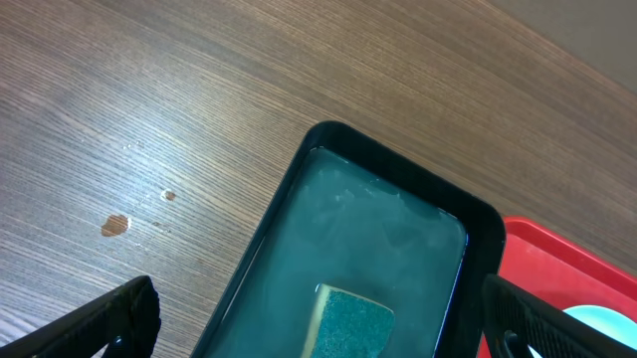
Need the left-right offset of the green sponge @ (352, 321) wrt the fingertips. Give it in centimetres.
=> right 2.5 cm
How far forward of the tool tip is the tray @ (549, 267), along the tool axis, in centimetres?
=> 17.3 cm
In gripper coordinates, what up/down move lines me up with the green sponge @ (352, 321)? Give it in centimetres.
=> down 12.0 cm
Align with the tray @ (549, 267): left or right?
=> right
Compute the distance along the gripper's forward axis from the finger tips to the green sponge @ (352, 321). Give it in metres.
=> 0.091 m
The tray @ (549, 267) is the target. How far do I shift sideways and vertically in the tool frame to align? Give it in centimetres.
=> right 22.7 cm / down 14.3 cm
